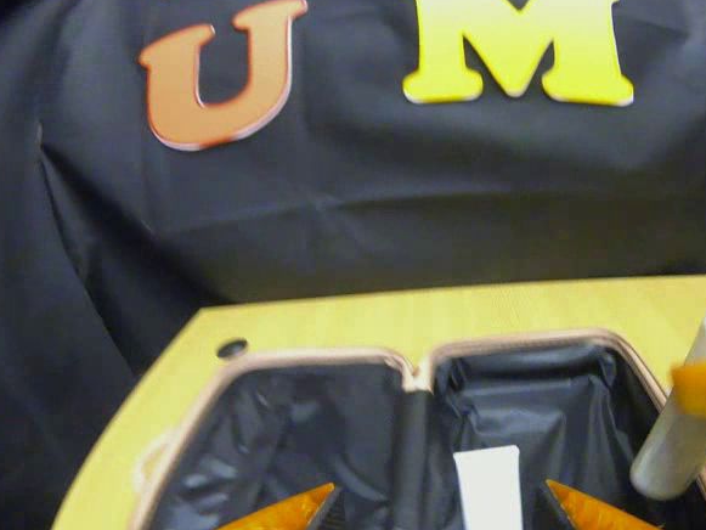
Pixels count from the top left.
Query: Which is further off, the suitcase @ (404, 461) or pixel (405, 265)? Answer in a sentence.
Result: Looking at the suitcase @ (404, 461) and pixel (405, 265), the one further back is pixel (405, 265).
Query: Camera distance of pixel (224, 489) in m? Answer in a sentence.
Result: Pixel (224, 489) has a depth from the camera of 0.261 metres.
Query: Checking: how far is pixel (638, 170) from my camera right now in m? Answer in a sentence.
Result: Measured from the camera, pixel (638, 170) is 0.454 metres away.
